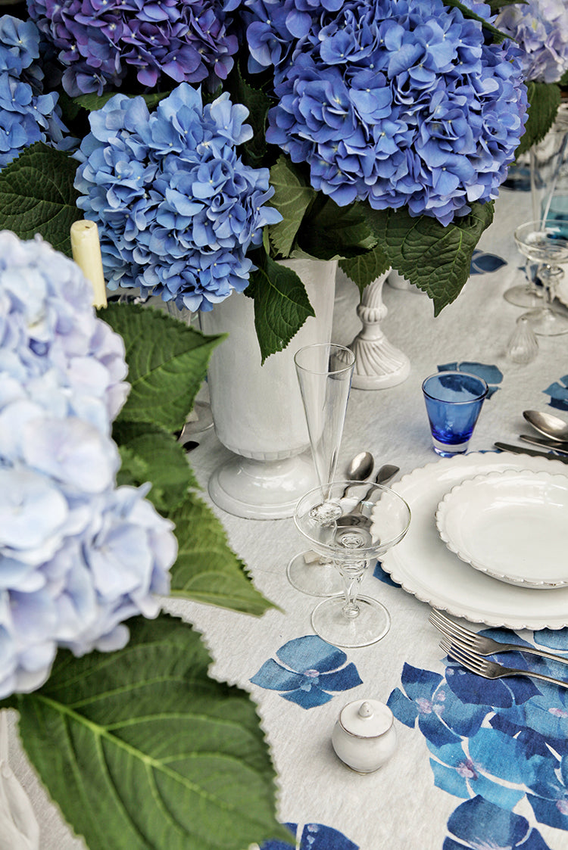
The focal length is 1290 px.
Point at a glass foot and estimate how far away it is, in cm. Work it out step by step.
Pixel: (351, 627)
Edges: (311, 621), (389, 623)
Size in the image = √((389 - 311)² + (623 - 621)²) = 78 px
True size ≈ 6.4 cm
Depth = focal length · true size / size in the image = 1290 · 6.4 / 78 = 105.8 cm
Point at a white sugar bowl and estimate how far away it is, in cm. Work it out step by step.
Pixel: (365, 735)
Edges: (360, 773), (368, 699)
Size in the image = √((368 - 360)² + (773 - 699)²) = 74 px
True size ≈ 5.3 cm
Depth = focal length · true size / size in the image = 1290 · 5.3 / 74 = 92.4 cm
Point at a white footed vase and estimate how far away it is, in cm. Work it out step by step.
Pixel: (264, 402)
Edges: (249, 517), (282, 262)
Size in the image = √((282 - 249)² + (517 - 262)²) = 257 px
True size ≈ 23.2 cm
Depth = focal length · true size / size in the image = 1290 · 23.2 / 257 = 116.5 cm
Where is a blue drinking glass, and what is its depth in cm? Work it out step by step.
Pixel: (452, 409)
Edges: (447, 456), (457, 372)
Size in the image = √((457 - 447)² + (456 - 372)²) = 85 px
True size ≈ 8.2 cm
Depth = focal length · true size / size in the image = 1290 · 8.2 / 85 = 124.4 cm
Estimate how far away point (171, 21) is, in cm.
98.1
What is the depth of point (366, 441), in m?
1.28
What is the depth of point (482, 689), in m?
1.00
